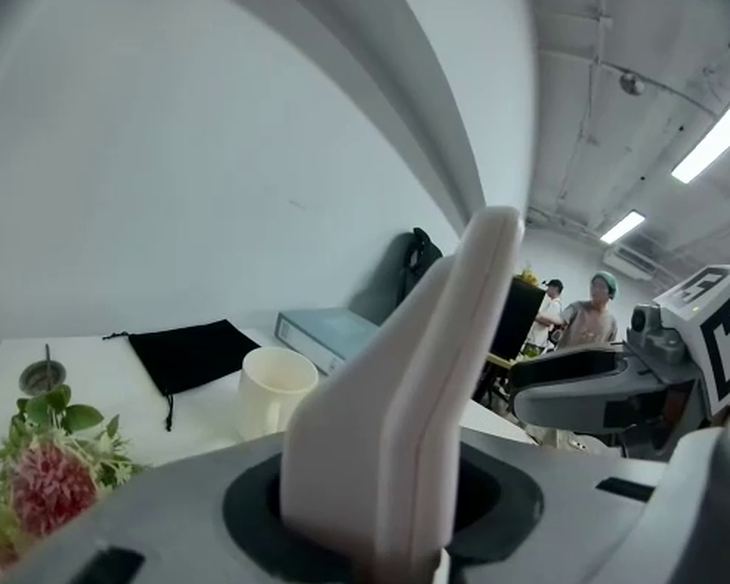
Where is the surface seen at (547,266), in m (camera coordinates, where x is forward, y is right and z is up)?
(3.775, 3.751, 0.582)

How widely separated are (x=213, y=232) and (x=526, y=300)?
152.8cm

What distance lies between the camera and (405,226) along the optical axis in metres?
0.899

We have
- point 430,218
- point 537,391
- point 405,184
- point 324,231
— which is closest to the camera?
point 537,391

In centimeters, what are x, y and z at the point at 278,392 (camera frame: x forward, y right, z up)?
(18.8, -8.1, -9.2)

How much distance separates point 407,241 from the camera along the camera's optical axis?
95.6cm

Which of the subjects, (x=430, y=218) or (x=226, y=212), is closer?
(x=226, y=212)

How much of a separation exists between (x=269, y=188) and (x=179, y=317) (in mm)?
308

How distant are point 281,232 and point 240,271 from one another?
0.125 metres

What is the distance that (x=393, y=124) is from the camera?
1.961 feet

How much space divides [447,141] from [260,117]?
0.658 meters

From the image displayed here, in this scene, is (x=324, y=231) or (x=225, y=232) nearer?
(x=225, y=232)

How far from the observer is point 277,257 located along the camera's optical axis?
50.3 cm

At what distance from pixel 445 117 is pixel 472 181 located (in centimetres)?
43.5

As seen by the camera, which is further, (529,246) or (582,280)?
(529,246)

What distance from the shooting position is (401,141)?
2.151ft

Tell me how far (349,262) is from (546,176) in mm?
3810

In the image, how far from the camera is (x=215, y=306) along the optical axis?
0.414 meters

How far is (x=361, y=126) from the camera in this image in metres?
0.519

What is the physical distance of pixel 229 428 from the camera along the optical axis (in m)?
0.214

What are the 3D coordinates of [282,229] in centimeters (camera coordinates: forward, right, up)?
(48.7, -18.6, 14.2)

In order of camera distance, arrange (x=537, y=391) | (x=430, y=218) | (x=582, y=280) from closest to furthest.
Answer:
(x=537, y=391), (x=430, y=218), (x=582, y=280)

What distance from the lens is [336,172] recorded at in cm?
53.1
